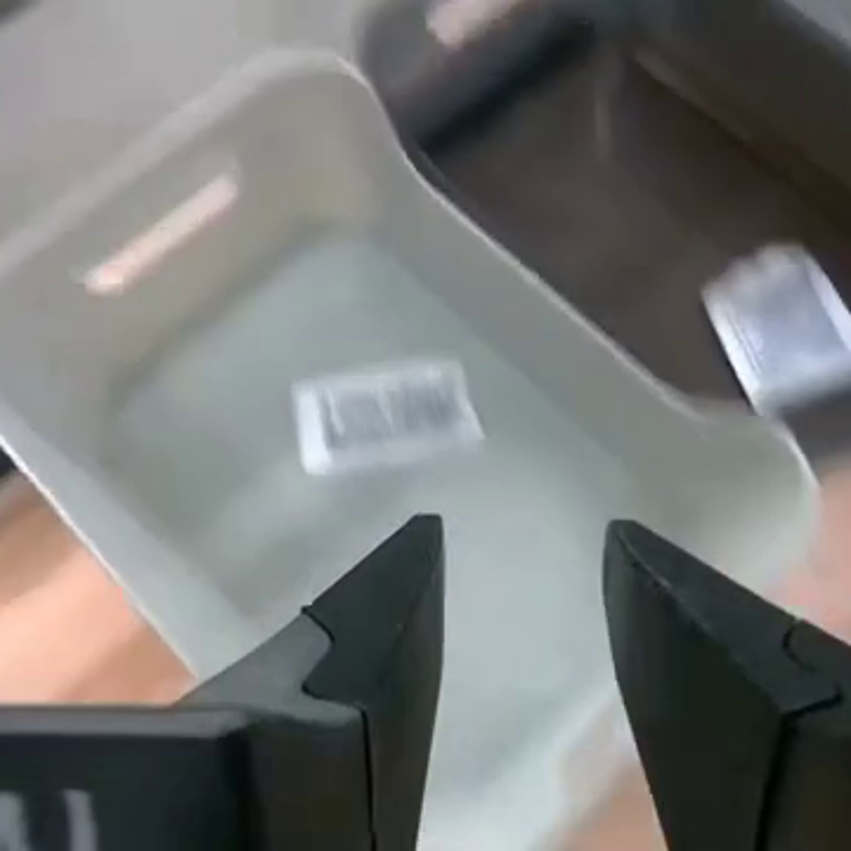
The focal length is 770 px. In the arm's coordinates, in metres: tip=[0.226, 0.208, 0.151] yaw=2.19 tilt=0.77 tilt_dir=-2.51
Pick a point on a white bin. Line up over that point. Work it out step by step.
White bin: at (261, 263)
Spot straight below the gripper: (505, 677)
Error right in the picture ≈ -0.086 m
Error up in the picture ≈ 0.138 m
Picture right, in the arm's axes = (cos(yaw), sin(yaw)) = (cos(2.19), sin(2.19)) = (-0.580, 0.814)
Picture up, in the arm's axes = (-sin(yaw), cos(yaw)) = (-0.814, -0.580)
Move = error right × picture right + error up × picture up = -0.086 × (-0.580, 0.814) + 0.138 × (-0.814, -0.580) = (-0.062, -0.150) m
Goal = tip + move = (0.226, 0.208) + (-0.062, -0.150) = (0.164, 0.058) m
Length of the move = √((-0.062)² + (-0.150)²) = 0.162 m
Lined up before the move (within 0.02 m)? 0.162 ≥ 0.02, so no
